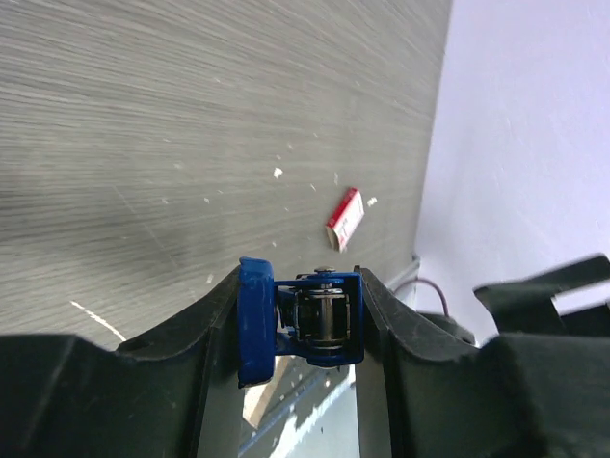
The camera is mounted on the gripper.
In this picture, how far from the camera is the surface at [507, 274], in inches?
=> About 29.7 inches from the camera.
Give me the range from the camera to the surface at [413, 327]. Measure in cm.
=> The camera is 8.7 centimeters from the surface at [413, 327].
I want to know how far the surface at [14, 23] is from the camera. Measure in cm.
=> Approximately 14.8 centimeters.
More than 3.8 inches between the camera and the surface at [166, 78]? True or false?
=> true
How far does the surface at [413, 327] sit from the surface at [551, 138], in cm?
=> Just about 74.5 centimeters.
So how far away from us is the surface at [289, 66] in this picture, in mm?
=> 307 millimeters or so.
